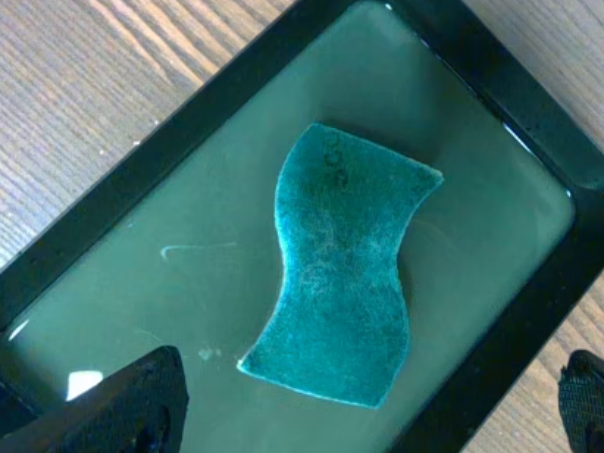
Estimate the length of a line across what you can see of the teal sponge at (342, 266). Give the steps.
True size: about 11.3 cm
Edge pixels: (314, 396), (369, 142)
Apparent size = sqrt((369 - 314)^2 + (396 - 142)^2) = 260 px
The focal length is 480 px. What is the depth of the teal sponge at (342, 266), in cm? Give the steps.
Depth = focal length * true size / apparent size = 480 * 11.3 / 260 = 20.9 cm
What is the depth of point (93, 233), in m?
0.207
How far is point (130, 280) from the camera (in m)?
0.217
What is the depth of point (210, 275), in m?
0.225
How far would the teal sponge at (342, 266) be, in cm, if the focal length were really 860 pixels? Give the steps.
Depth = focal length * true size / apparent size = 860 * 11.3 / 260 = 37.4 cm
